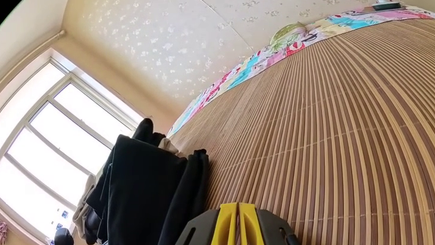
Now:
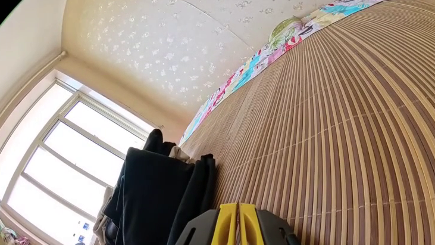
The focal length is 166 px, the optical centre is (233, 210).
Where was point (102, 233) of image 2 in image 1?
[82, 223]
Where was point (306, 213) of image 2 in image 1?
[307, 217]
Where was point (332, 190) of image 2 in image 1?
[335, 197]
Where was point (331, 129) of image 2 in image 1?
[334, 138]
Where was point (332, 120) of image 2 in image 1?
[335, 129]
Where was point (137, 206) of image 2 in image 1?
[124, 197]
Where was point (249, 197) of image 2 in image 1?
[247, 197]
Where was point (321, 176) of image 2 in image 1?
[323, 182]
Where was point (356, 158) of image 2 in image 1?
[358, 169]
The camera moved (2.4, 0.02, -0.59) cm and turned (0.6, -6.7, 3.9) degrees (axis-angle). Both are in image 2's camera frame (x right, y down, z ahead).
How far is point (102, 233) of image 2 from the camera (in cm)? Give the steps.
In image 1: (82, 223)
Lens distortion: too large to triangulate
Estimated depth ≈ 82.5 cm
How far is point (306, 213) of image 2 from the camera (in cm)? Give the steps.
In image 1: (307, 217)
Lens distortion: too large to triangulate
Estimated depth ≈ 16.7 cm
